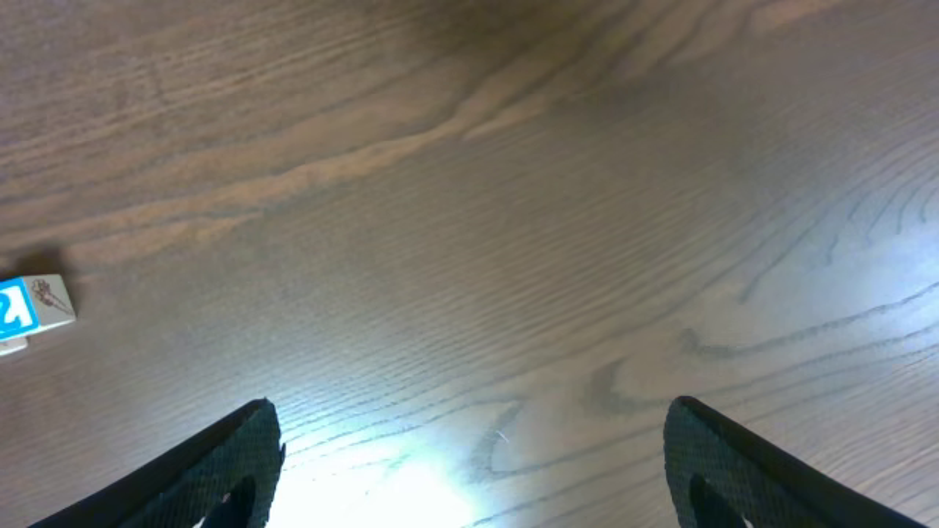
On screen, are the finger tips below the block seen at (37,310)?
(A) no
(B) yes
(B) yes
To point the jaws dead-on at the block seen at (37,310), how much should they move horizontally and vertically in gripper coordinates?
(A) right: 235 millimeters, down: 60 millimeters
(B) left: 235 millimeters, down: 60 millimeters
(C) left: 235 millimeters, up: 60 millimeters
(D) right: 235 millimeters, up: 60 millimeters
(B) left: 235 millimeters, down: 60 millimeters
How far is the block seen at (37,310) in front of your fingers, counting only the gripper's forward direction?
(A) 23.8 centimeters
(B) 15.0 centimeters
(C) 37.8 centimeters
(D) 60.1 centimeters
(B) 15.0 centimeters
